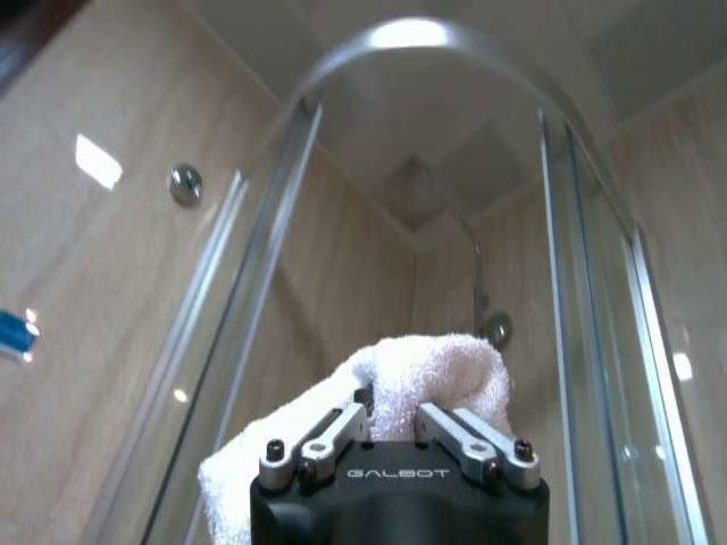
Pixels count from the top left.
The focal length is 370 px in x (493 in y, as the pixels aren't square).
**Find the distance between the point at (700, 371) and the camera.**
80.2 cm

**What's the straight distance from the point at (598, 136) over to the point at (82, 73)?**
155.2 cm

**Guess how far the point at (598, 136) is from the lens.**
120.5 cm

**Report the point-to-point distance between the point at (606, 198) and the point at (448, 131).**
46.6 cm

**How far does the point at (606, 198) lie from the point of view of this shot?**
92.0 cm

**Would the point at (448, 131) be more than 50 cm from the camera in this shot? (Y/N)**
Y

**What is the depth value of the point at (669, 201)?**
98.7 cm

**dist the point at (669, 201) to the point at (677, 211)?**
3.5 cm

